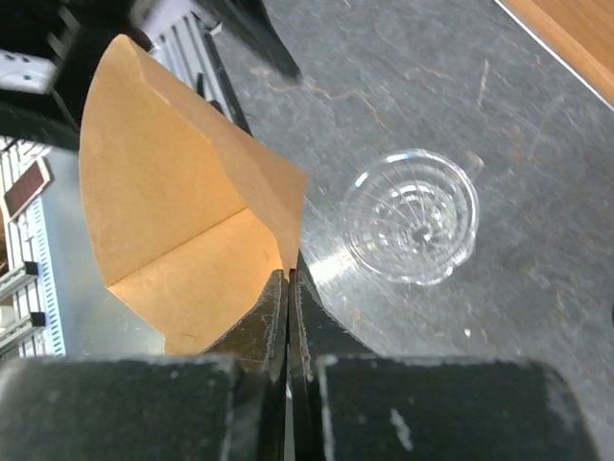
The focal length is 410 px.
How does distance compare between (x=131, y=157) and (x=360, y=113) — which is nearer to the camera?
(x=131, y=157)

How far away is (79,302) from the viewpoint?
74.4 centimetres

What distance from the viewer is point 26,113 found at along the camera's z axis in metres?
0.18

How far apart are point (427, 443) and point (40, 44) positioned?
0.24 meters

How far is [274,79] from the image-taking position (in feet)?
2.18

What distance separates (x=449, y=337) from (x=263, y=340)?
454mm

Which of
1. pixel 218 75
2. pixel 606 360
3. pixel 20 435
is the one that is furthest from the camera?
pixel 218 75

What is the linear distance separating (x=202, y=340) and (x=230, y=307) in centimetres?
1.6

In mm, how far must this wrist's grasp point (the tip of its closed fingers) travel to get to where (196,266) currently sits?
45

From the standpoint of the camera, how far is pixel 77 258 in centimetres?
77.1

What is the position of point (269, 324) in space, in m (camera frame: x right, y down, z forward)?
(-0.009, 0.021, 0.095)

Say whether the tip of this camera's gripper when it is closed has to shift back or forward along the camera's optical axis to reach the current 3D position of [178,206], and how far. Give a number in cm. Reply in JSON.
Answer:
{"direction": "forward", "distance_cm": 2.0}

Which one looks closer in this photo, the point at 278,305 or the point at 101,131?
the point at 278,305

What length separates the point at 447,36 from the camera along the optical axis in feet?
1.84

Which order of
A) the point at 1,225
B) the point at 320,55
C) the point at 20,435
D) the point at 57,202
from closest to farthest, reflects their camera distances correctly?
1. the point at 20,435
2. the point at 320,55
3. the point at 57,202
4. the point at 1,225

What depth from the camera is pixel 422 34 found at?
577 millimetres

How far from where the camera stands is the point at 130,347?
0.67 meters

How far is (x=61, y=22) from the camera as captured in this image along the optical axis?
19.4 centimetres

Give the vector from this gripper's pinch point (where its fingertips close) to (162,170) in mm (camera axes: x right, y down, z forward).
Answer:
(-51, -42, 14)

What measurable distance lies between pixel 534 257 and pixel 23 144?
104.0 cm

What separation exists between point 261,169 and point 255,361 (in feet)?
0.28

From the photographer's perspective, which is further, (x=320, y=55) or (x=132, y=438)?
(x=320, y=55)

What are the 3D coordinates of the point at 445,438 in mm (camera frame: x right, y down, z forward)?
(10, 15, 30)

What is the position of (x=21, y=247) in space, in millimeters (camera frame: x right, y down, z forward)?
(-601, 35, 844)

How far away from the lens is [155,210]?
16.6 cm

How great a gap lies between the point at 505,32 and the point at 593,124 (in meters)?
0.16

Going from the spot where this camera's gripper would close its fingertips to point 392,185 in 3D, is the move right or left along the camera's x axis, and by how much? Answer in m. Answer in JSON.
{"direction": "right", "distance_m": 0.089}
